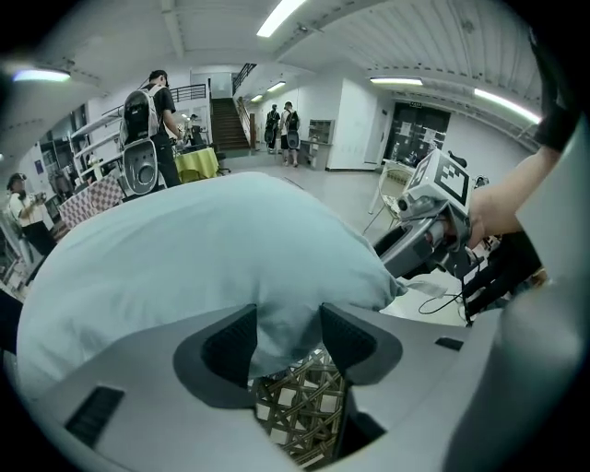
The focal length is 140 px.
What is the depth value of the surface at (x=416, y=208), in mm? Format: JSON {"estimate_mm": 155}
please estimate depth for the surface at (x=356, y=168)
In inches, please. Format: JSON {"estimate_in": 150.6}
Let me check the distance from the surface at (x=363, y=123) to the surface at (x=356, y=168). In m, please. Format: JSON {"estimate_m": 1.343}
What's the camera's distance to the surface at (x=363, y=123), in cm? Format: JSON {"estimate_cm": 293.3}
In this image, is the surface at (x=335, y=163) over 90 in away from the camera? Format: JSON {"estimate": true}
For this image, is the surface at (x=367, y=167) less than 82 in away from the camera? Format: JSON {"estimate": false}
